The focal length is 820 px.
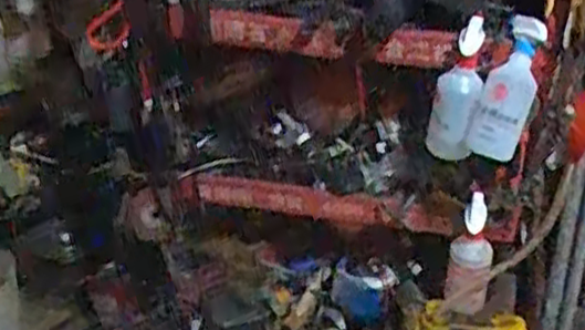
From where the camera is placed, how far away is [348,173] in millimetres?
1608

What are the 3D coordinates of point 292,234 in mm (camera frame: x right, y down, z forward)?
(0, 141, 1678)

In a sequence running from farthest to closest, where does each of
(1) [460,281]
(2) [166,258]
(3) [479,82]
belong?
(2) [166,258] > (1) [460,281] > (3) [479,82]

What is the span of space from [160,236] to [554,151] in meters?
0.768

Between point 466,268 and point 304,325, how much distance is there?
1.306 feet

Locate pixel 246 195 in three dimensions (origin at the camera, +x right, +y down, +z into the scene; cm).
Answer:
(-9.1, 6.0, 162.0)

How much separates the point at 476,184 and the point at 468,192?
45 millimetres

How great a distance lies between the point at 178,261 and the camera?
5.504 ft

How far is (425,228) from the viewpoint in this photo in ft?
5.216

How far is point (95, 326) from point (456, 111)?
0.861 meters

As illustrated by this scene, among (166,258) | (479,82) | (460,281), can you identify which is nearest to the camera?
(479,82)

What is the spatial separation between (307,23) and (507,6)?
1.088 feet

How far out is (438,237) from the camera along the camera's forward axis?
1603mm

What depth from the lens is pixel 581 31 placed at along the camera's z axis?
1.265 metres

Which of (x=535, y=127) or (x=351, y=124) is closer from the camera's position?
(x=535, y=127)

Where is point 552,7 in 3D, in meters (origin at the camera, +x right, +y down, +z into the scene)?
(0.393, -0.238, 1.237)

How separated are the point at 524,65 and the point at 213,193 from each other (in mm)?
641

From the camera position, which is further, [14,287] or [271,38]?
[14,287]

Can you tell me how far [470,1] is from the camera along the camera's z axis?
133.8 centimetres

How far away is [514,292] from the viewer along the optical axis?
1.526 m

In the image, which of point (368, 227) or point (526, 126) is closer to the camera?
point (526, 126)

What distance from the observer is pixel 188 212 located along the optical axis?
162.8 cm

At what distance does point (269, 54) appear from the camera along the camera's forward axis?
1.440 meters
